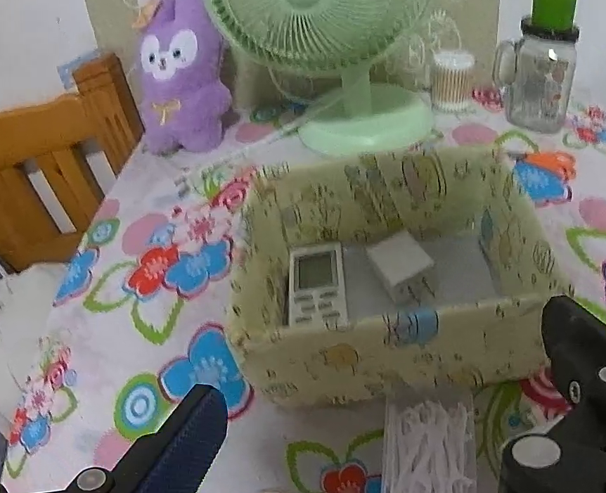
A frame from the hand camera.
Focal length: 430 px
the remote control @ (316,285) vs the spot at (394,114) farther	the spot at (394,114)
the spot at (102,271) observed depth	0.443 meters
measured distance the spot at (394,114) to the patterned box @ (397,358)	0.365 meters
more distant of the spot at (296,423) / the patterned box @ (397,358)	the spot at (296,423)
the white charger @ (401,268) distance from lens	0.320 meters
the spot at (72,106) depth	0.604 meters
